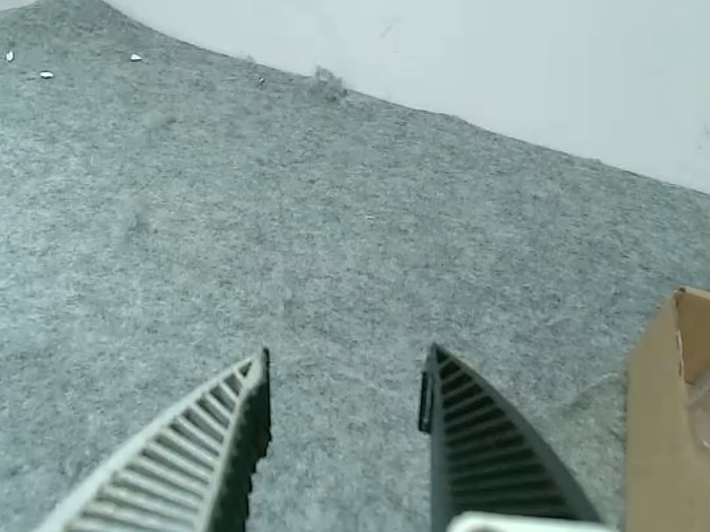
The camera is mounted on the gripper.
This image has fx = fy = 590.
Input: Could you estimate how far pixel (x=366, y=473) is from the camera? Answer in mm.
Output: I'd estimate 245 millimetres.
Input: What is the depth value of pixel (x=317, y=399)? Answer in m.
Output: Approximately 0.266 metres.
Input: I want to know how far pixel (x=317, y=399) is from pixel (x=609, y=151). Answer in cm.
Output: approx 32.1 centimetres
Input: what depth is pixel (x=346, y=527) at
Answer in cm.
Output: About 22.8 centimetres from the camera.
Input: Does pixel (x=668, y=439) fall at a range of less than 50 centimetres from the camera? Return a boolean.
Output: True
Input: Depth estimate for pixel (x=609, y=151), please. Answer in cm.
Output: Estimated at 45.9 centimetres.
